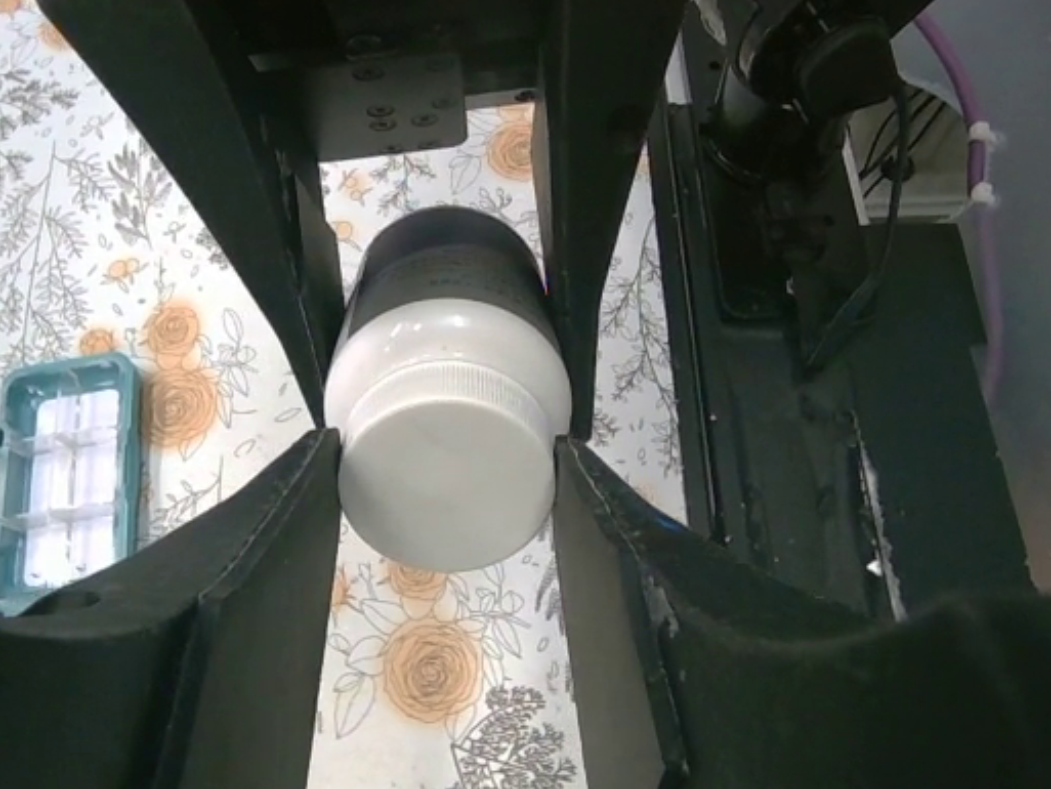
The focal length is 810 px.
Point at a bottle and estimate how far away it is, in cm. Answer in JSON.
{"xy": [445, 382], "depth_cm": 13.8}
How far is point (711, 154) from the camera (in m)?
0.40
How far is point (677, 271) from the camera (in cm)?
38.6
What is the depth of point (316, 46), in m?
0.16
